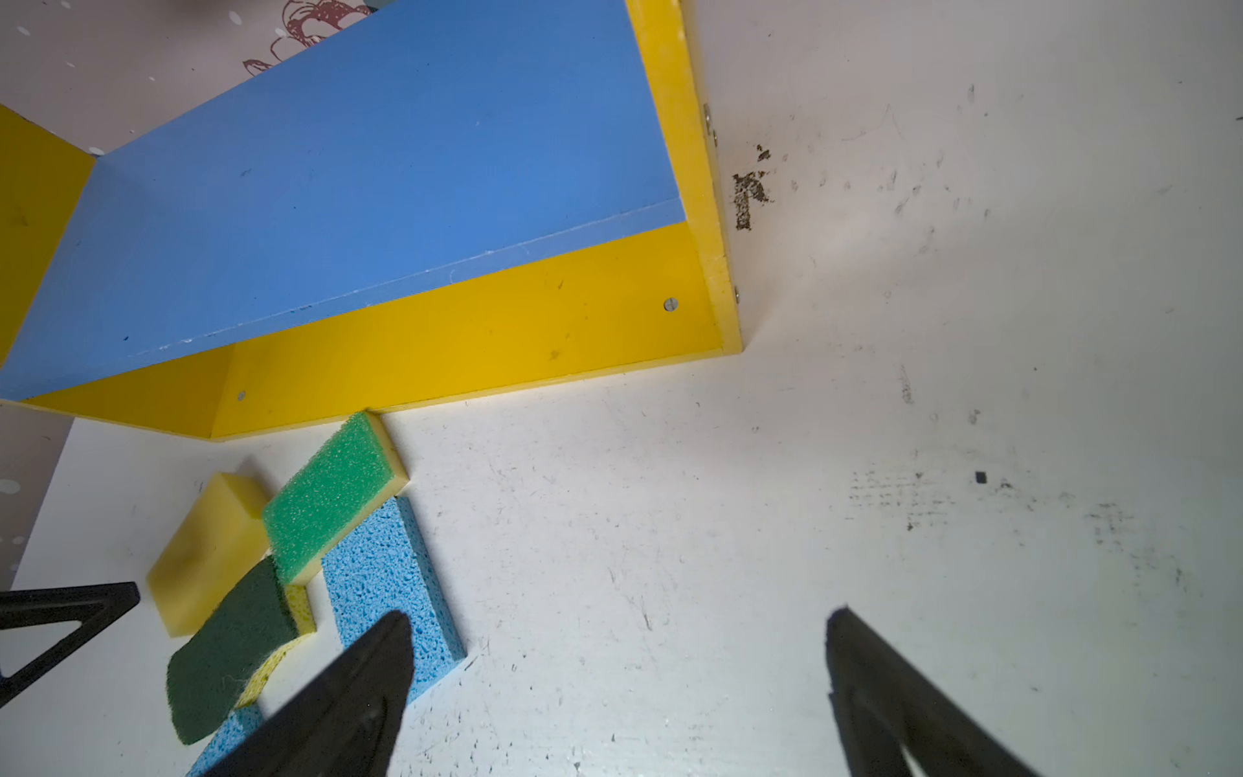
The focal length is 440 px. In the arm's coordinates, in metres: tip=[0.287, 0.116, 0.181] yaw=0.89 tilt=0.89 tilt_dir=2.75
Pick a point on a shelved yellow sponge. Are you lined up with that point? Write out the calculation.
Shelved yellow sponge: pixel (217, 543)
Spot straight below the gripper: (717, 591)
Gap right in the picture ≈ -0.398 m
Gap up in the picture ≈ 0.028 m
Picture right, in the arm's axes = (cos(yaw), sin(yaw)) = (cos(0.89), sin(0.89)) = (0.629, 0.777)
Picture up, in the arm's axes = (-sin(yaw), cos(yaw)) = (-0.777, 0.629)
Move = gap right · picture right + gap up · picture up = -0.398 · (0.629, 0.777) + 0.028 · (-0.777, 0.629) = (-0.272, -0.292) m
Target = tip + move = (0.287, 0.116) + (-0.272, -0.292) = (0.015, -0.176) m
Distance to move = √((-0.272)² + (-0.292)²) = 0.399 m
Lined up (within 0.02 m)? 0.399 ≥ 0.02, so no
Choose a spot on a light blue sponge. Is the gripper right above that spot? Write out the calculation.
Light blue sponge: pixel (377, 568)
Spot straight below the gripper: (717, 591)
Gap right in the picture ≈ -0.235 m
Gap up in the picture ≈ 0.010 m
Picture right, in the arm's axes = (cos(yaw), sin(yaw)) = (cos(0.89), sin(0.89)) = (0.629, 0.777)
Picture up, in the arm's axes = (-sin(yaw), cos(yaw)) = (-0.777, 0.629)
Move = gap right · picture right + gap up · picture up = -0.235 · (0.629, 0.777) + 0.010 · (-0.777, 0.629) = (-0.156, -0.176) m
Target = tip + move = (0.287, 0.116) + (-0.156, -0.176) = (0.131, -0.060) m
Distance to move = √((-0.156)² + (-0.176)²) = 0.235 m
Lined up (within 0.02 m)? 0.235 ≥ 0.02, so no
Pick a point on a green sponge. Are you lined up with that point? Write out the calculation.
Green sponge: pixel (351, 476)
Spot straight below the gripper: (717, 591)
Gap right in the picture ≈ -0.270 m
Gap up in the picture ≈ 0.072 m
Picture right, in the arm's axes = (cos(yaw), sin(yaw)) = (cos(0.89), sin(0.89)) = (0.629, 0.777)
Picture up, in the arm's axes = (-sin(yaw), cos(yaw)) = (-0.777, 0.629)
Move = gap right · picture right + gap up · picture up = -0.270 · (0.629, 0.777) + 0.072 · (-0.777, 0.629) = (-0.226, -0.165) m
Target = tip + move = (0.287, 0.116) + (-0.226, -0.165) = (0.061, -0.049) m
Distance to move = √((-0.226)² + (-0.165)²) = 0.280 m
Lined up (within 0.02 m)? 0.280 ≥ 0.02, so no
